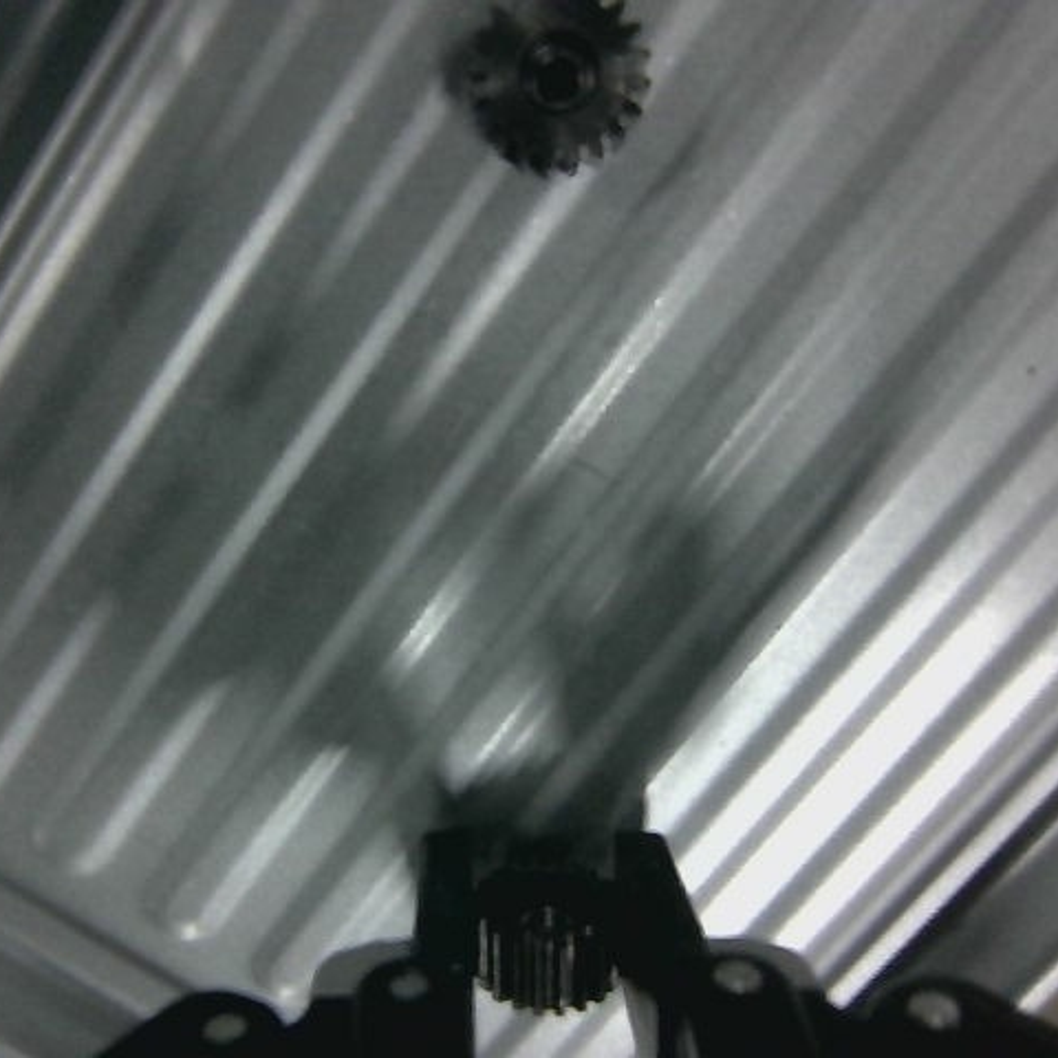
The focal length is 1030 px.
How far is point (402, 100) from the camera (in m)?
0.13
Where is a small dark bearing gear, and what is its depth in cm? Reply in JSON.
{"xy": [554, 71], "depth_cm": 12.0}
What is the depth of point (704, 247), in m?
0.14
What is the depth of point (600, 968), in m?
0.12
